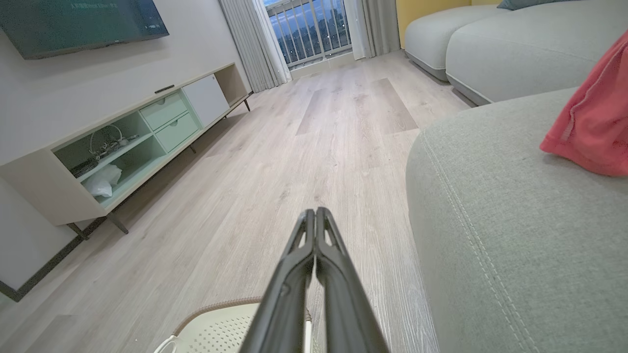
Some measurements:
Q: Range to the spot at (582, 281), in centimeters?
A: 17.0 centimeters or so.
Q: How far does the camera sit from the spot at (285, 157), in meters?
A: Around 1.396 meters.
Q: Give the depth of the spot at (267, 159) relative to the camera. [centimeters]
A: Depth: 145.9 centimeters.
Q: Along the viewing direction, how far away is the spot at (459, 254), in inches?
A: The depth is 9.7 inches.
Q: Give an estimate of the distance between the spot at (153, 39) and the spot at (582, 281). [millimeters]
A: Estimated: 2611 millimeters.
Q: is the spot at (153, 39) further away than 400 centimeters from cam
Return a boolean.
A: False
